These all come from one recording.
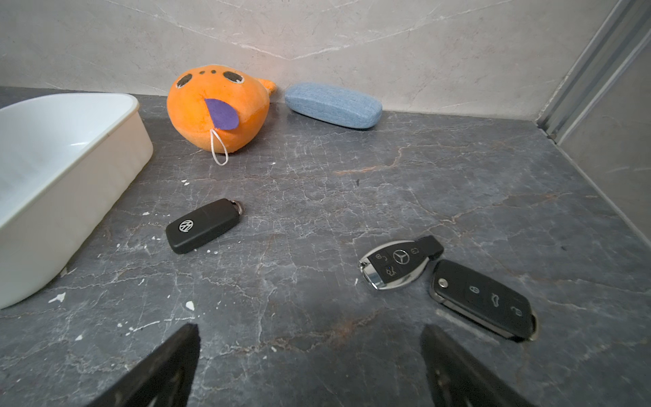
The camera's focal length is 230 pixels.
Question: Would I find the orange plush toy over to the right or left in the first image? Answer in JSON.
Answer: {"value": "left"}

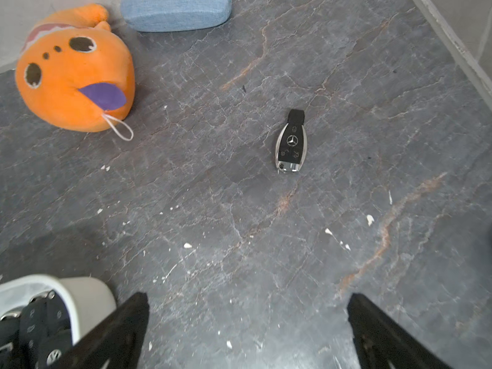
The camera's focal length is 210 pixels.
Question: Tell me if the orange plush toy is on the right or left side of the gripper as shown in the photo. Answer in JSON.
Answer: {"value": "left"}

